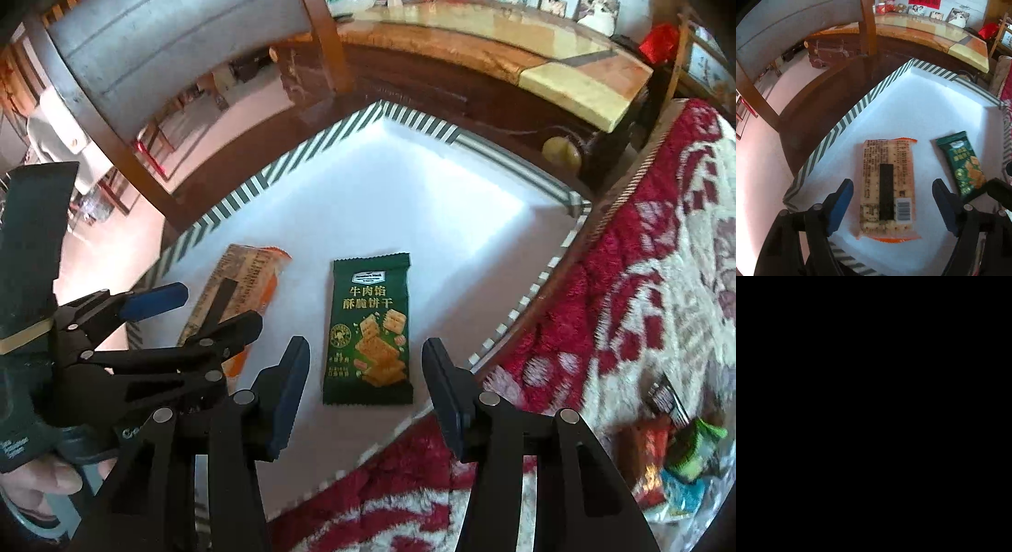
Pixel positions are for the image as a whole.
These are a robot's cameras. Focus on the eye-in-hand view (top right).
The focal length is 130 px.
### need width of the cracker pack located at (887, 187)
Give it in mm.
around 54 mm

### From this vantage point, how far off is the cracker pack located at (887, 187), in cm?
around 12.7 cm

